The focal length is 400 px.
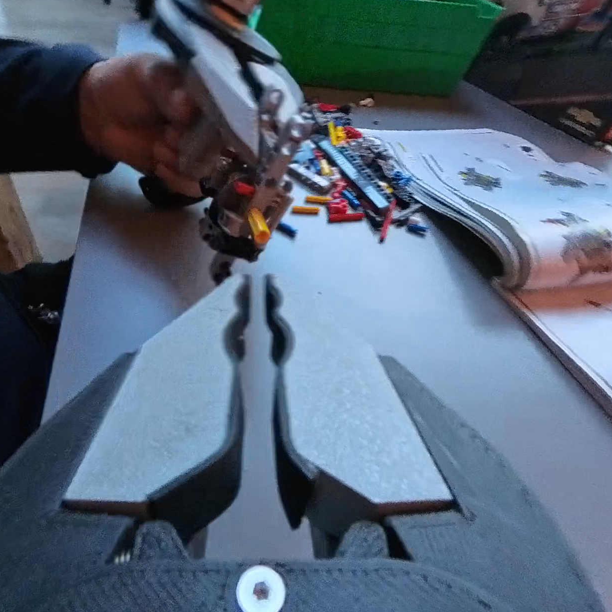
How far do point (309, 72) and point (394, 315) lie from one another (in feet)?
1.337

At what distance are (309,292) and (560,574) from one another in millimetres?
216

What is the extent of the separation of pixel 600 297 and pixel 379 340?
0.172 meters

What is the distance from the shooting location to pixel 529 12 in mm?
570

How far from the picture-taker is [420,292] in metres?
0.289

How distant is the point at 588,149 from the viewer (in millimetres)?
531

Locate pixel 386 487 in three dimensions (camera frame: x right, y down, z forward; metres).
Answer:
(0.013, 0.030, 0.068)

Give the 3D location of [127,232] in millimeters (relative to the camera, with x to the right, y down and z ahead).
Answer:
(-131, -52, 278)

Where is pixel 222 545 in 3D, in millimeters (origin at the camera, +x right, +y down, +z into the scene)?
(-34, 96, 154)

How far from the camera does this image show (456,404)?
22.6 cm

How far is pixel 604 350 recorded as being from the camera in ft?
0.889

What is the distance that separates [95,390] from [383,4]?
0.558 m

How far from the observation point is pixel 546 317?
11.25 inches

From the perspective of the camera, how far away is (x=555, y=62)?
1.820 ft

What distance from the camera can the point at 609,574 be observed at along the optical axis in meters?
0.179

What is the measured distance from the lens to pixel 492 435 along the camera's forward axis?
0.711ft
